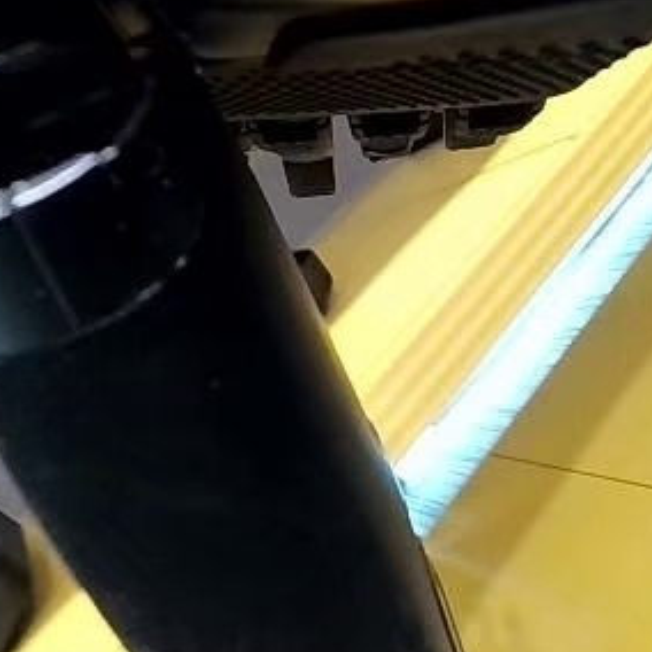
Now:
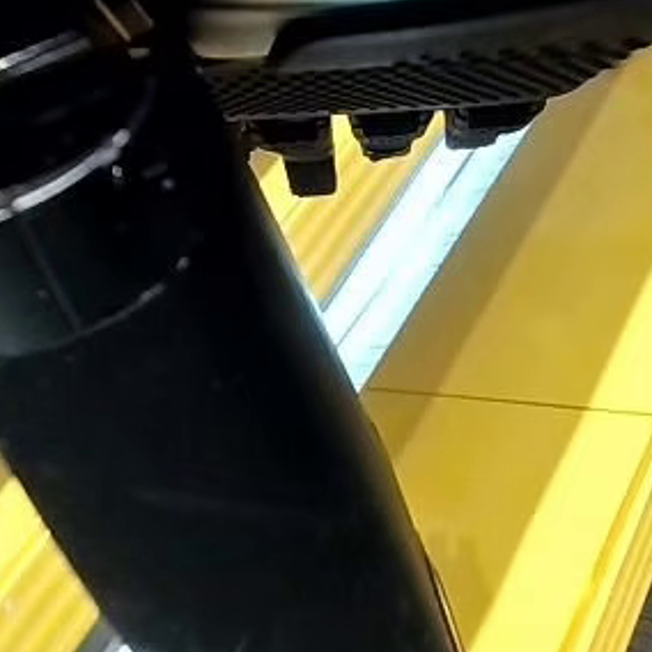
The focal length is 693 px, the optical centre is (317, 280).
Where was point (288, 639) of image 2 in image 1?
on the gripper
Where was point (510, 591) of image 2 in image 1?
out of view
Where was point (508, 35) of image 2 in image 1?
on the gripper
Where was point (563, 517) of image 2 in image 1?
out of view
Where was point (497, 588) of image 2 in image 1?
out of view
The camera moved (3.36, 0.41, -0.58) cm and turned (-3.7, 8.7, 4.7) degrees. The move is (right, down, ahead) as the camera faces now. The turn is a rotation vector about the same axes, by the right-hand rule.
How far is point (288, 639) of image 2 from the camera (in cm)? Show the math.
Match in image 1: it moves with the camera, so can't triangulate
Depth by eye ~ 7.6 cm
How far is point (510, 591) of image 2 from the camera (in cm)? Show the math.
Match in image 1: out of view, so can't triangulate
Depth by eye ~ 59.1 cm
